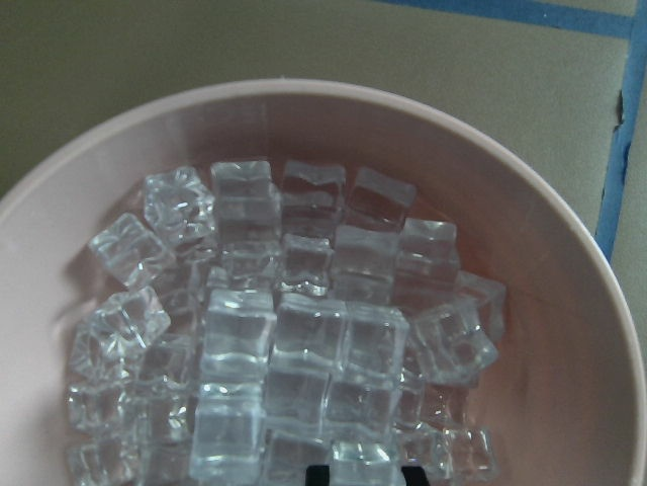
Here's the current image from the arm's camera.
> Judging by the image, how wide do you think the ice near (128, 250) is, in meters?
Roughly 0.023 m.
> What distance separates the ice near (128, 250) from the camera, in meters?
Roughly 0.162 m.
